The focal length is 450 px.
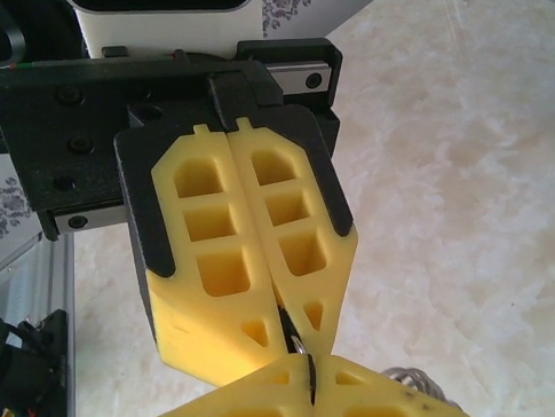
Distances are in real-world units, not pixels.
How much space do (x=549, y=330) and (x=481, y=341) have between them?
0.160ft

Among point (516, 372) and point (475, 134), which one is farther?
point (475, 134)

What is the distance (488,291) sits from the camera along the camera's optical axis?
0.347 meters

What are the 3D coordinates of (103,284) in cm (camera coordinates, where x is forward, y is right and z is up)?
(62.1, -23.2, -10.2)

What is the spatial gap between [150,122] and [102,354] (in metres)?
0.499

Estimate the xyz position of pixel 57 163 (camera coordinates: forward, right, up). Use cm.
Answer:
(12.8, -6.0, 1.2)

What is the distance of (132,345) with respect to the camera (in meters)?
0.526

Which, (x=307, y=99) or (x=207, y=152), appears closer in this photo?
(x=207, y=152)

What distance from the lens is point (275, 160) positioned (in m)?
0.117

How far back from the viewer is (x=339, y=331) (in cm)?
39.8

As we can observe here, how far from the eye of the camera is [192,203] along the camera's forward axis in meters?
0.104

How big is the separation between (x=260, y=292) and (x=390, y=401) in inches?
1.50

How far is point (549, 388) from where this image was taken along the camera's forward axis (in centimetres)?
28.9

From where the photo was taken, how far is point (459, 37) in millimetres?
532

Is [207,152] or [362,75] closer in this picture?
[207,152]

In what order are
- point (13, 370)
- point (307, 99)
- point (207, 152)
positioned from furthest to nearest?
1. point (13, 370)
2. point (307, 99)
3. point (207, 152)

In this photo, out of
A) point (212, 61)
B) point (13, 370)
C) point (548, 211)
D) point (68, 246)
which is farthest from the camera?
point (68, 246)

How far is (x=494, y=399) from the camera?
0.995 feet

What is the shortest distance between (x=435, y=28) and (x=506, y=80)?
151mm

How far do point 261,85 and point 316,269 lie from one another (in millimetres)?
53

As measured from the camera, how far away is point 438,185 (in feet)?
1.404

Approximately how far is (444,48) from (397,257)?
0.940 feet

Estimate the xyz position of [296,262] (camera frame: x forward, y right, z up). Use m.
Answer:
(0.111, 0.005, -0.013)
